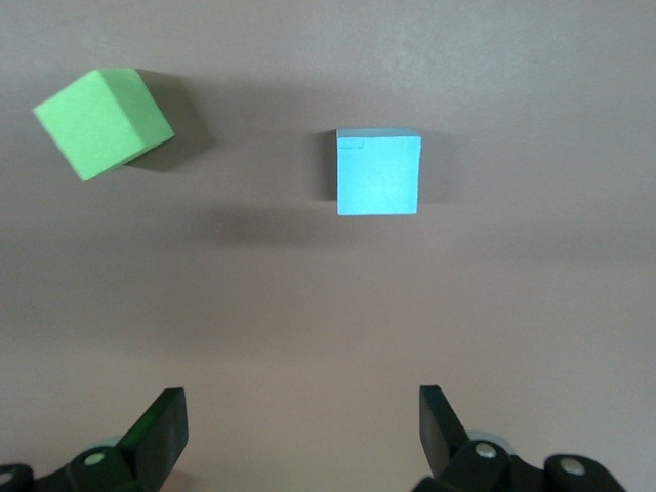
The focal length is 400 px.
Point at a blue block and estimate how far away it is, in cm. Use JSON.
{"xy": [376, 158], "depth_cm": 29.6}
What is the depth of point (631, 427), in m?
0.46
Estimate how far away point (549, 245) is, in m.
0.37
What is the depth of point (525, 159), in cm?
34.4
